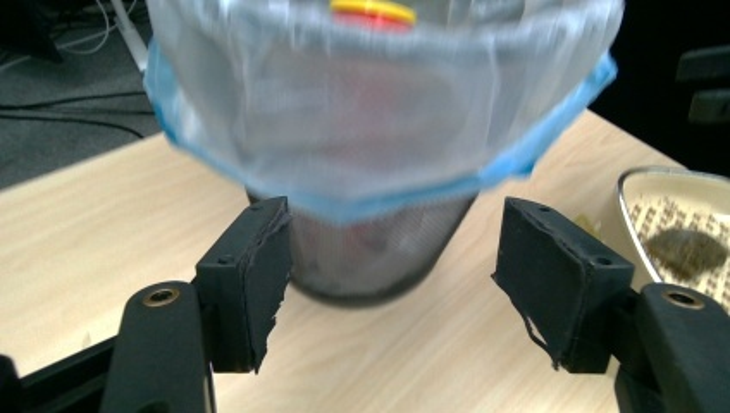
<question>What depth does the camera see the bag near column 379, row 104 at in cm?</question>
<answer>It's about 15.2 centimetres away.</answer>
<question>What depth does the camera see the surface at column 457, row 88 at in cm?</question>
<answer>It's about 15.1 centimetres away.</answer>
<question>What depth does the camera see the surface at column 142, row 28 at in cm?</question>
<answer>It's about 176.8 centimetres away.</answer>
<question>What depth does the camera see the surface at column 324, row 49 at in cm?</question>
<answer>It's about 13.5 centimetres away.</answer>
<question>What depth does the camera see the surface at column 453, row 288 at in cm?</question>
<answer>It's about 37.2 centimetres away.</answer>
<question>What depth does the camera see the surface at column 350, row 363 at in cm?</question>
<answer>It's about 32.1 centimetres away.</answer>
